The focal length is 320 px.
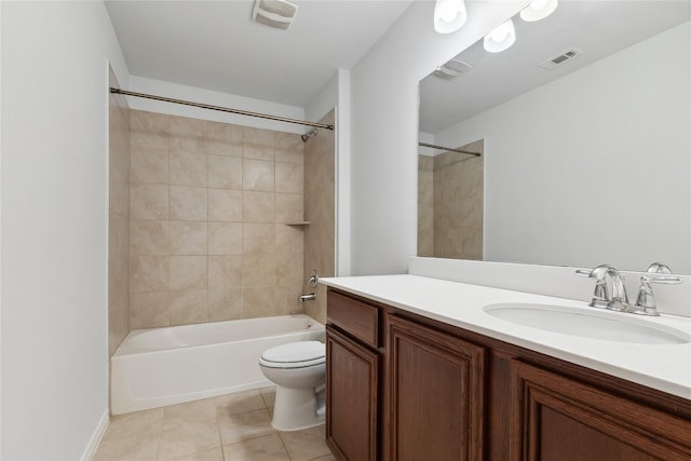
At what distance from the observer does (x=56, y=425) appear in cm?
113

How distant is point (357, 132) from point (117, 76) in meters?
1.63

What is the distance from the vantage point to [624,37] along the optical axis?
947mm

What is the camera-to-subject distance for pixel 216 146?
284 centimetres

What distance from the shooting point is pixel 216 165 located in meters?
2.83

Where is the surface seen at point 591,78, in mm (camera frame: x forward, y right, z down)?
(1018, 783, -485)

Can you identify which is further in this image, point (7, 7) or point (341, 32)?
point (341, 32)

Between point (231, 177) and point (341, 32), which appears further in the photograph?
point (231, 177)

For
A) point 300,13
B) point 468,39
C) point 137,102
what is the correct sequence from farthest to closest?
point 137,102 > point 300,13 > point 468,39

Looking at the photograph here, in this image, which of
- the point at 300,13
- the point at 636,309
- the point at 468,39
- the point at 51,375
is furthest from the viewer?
the point at 300,13

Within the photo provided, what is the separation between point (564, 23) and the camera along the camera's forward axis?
1.12 metres

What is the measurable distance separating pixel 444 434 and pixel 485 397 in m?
0.19

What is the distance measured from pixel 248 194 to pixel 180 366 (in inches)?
59.0

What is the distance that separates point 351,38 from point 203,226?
1.90 m

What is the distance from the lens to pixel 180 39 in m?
2.10

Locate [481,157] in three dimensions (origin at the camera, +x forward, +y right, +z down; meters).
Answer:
(1.44, 0.61, -0.33)

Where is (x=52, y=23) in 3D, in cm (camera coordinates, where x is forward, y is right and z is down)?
(111, -102, -72)

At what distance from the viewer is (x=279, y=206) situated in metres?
3.07

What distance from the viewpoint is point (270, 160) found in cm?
303

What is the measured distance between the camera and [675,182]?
83cm

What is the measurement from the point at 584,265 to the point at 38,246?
1.72 meters

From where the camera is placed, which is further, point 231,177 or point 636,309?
point 231,177

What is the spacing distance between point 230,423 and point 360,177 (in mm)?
1729
